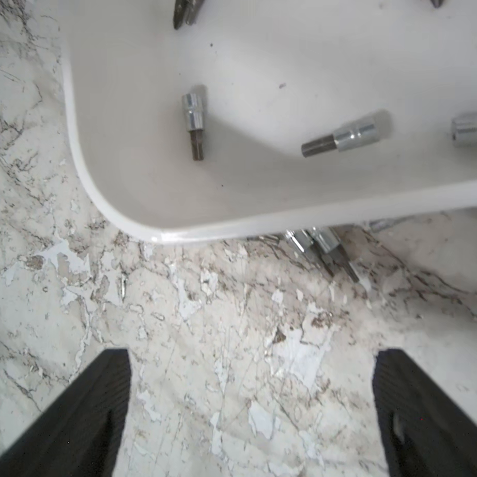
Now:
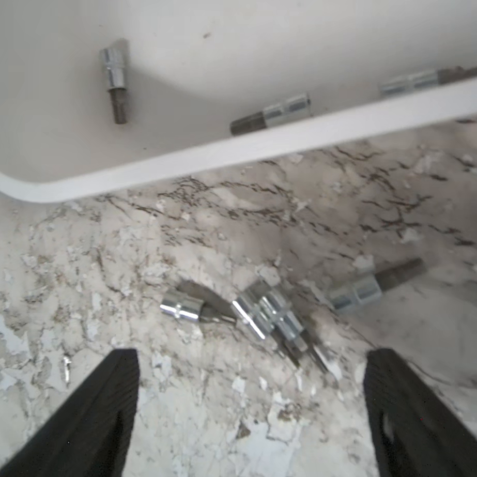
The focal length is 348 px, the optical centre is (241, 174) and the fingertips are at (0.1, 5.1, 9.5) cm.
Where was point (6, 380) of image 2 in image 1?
[68, 296]
